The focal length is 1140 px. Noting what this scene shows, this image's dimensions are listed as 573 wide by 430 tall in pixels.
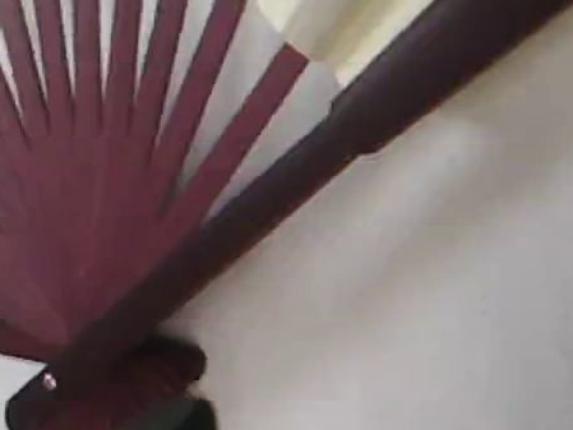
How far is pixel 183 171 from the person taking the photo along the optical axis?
30.2cm

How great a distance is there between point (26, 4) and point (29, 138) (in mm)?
38

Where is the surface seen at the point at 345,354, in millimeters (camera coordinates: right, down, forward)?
(14, 33, 274)

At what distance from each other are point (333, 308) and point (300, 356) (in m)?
0.017

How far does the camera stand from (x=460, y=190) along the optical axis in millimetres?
249

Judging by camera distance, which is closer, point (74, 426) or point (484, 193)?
point (484, 193)

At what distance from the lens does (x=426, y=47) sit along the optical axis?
0.781 feet

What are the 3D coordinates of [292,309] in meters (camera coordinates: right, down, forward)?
(0.002, 0.023, 0.283)

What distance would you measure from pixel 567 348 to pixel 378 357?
49 mm

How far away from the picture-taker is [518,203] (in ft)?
0.787

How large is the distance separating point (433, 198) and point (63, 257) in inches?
4.86

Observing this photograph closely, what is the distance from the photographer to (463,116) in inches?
9.74

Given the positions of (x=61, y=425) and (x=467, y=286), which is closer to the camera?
(x=467, y=286)

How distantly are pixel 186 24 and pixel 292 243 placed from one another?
0.208ft

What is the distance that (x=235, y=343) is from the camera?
29.7 cm

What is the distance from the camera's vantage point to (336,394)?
0.276 metres

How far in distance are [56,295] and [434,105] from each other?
14.0 centimetres

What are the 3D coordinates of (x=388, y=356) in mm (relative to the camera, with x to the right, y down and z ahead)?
(24, 33, 265)

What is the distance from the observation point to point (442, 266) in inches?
9.98

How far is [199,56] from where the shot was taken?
0.295 metres
